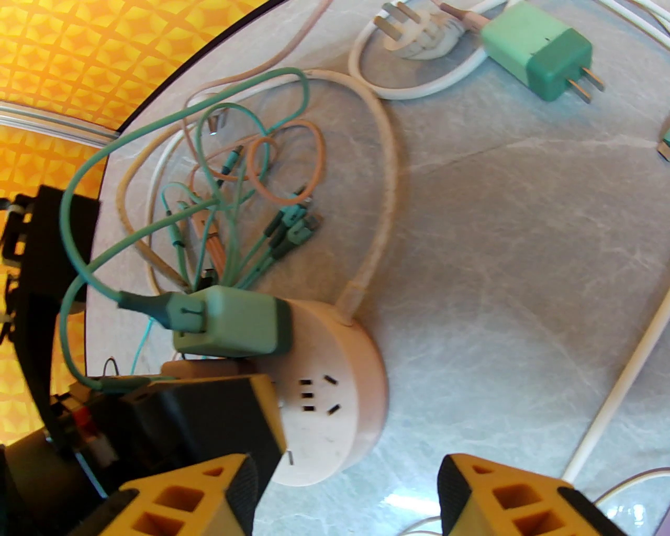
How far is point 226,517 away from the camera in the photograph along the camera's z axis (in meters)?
0.064

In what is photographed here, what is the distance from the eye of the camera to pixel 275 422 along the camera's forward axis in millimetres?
131

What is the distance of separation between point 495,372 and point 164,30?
19.94 inches

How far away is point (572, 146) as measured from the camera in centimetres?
12.2

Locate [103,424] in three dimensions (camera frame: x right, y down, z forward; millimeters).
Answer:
(-80, 47, 92)

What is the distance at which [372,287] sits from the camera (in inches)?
7.00

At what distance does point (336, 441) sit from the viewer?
150mm

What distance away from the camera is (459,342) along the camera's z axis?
0.491 feet

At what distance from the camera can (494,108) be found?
0.145 m

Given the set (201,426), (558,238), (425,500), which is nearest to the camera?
(201,426)

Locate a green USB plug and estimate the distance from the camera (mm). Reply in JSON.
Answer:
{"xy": [230, 325], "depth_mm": 141}

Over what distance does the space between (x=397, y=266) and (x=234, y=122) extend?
7.93 inches

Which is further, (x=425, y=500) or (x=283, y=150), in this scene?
(x=283, y=150)

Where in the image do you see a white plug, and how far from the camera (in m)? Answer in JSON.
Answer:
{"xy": [418, 37], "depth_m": 0.139}

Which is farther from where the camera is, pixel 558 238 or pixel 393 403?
pixel 393 403

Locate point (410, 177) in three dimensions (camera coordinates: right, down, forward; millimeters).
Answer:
(38, -56, 171)

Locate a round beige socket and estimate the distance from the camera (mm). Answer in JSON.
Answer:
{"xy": [340, 387], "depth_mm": 153}

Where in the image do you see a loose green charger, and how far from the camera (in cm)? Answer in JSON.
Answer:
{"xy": [539, 53], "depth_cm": 10.6}

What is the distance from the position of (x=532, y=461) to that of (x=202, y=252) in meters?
0.243

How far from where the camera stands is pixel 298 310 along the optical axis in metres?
0.167

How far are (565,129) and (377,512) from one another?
21.9cm
